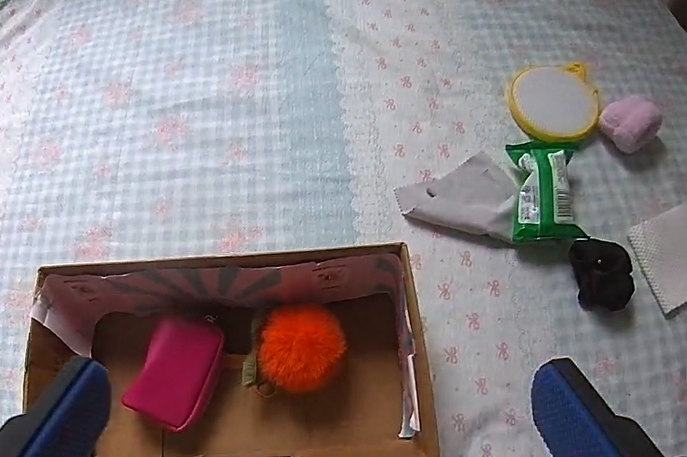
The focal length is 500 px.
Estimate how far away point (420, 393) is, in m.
0.33
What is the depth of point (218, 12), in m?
0.64
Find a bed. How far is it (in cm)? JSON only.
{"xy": [194, 121], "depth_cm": 56.3}
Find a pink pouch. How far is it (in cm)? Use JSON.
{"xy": [173, 374], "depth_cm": 39.6}
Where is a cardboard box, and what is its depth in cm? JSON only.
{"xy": [422, 357], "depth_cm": 33.8}
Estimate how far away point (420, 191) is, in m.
0.50
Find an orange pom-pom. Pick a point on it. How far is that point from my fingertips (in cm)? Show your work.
Where the fingertips would meet: pixel (321, 360), depth ≈ 12.9 cm
Orange pom-pom: pixel (299, 348), depth ≈ 38.2 cm
Ahead = object depth - fingertip depth = 38.2 - 12.9 = 25.3 cm
Right of the fingertips ≈ -1.5 cm
Down from the fingertips ≈ 6.1 cm
Total distance = sqrt(ahead^2 + right^2 + down^2) = sqrt(25.3^2 + (-1.5)^2 + 6.1^2) = 26.1 cm
